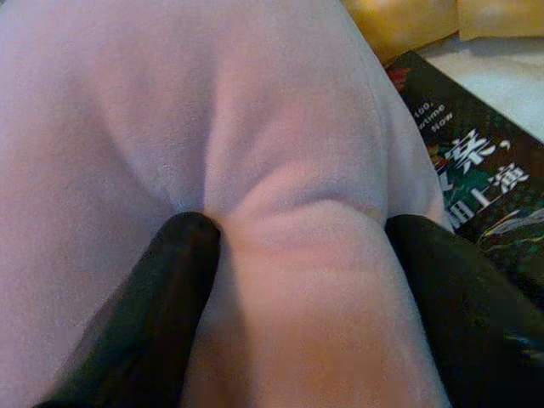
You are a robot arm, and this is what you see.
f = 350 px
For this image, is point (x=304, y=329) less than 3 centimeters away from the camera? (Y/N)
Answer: N
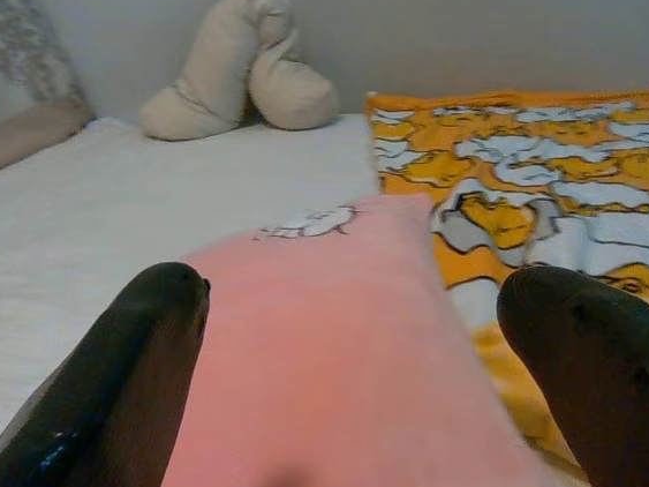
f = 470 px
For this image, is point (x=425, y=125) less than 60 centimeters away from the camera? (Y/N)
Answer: N
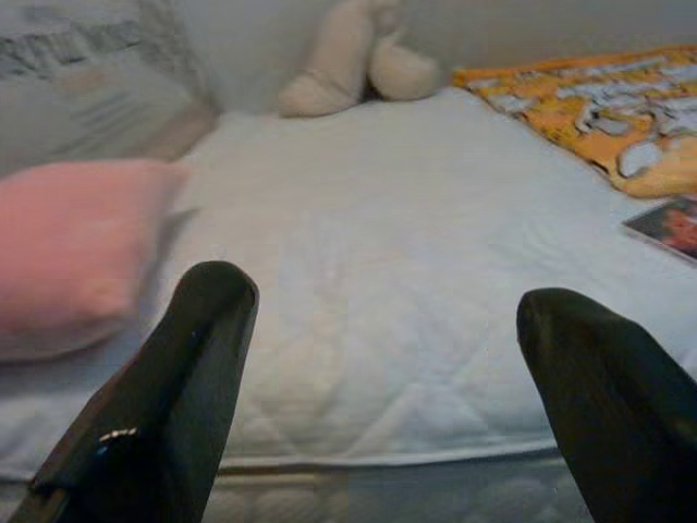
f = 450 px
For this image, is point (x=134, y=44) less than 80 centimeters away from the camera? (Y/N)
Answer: N
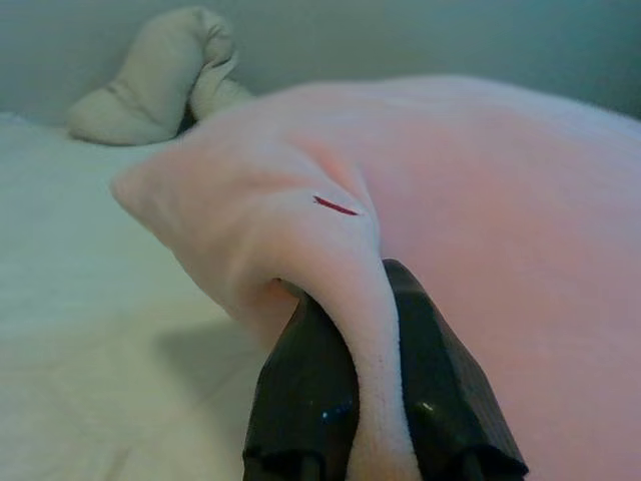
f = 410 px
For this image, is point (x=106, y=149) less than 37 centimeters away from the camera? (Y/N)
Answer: N
